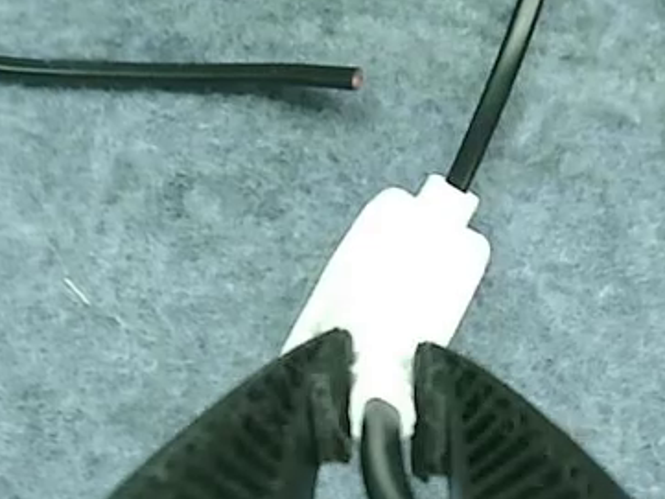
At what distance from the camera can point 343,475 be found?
199 millimetres

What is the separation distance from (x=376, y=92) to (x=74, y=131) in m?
0.07

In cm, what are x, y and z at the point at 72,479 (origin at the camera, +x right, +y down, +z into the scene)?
(-6.2, 5.5, 21.4)

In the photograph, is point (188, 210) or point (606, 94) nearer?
point (606, 94)

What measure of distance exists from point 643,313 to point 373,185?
6.6 cm

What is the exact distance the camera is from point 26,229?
20.4 centimetres

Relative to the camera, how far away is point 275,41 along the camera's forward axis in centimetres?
18.2

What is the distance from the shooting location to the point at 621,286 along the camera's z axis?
6.92 inches

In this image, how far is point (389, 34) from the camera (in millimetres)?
176

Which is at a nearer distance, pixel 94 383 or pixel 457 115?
pixel 457 115

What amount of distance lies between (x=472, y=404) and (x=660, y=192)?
8.4cm

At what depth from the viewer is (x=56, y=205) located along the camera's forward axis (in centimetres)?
20.1

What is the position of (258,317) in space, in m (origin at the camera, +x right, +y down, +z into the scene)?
(-0.017, 0.016, 0.196)

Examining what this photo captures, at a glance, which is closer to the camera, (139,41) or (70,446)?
(139,41)

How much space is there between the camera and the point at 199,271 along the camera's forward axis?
19.7 centimetres

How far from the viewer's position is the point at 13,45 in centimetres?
19.5

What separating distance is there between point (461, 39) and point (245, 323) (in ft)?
0.27
